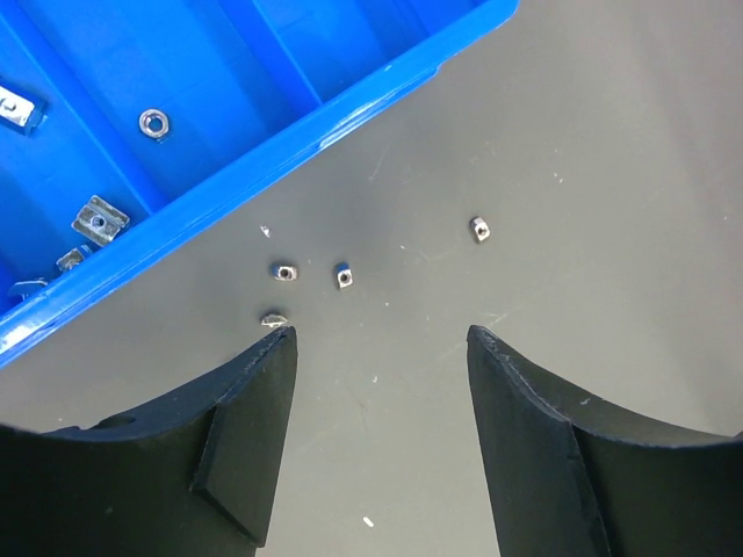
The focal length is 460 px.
- Quick one, camera's view: which side of the small round nut at pixel [153, 121] is closer to the gripper, right or left?
- Right
- If I pad the canvas so the blue tray at pixel [259, 81] ends up centred, which side needs the extra padding, left or right?
- Left
